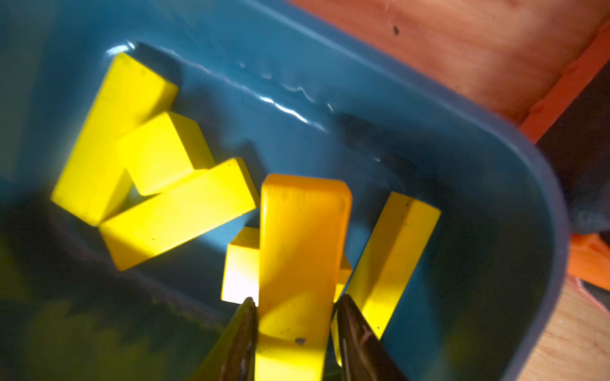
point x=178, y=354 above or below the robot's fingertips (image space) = below
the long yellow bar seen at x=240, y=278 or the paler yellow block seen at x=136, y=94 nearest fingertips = the long yellow bar
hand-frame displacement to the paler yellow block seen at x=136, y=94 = left 0.089 m, then up 0.078 m, then forward 0.061 m
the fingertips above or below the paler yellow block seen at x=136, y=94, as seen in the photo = below
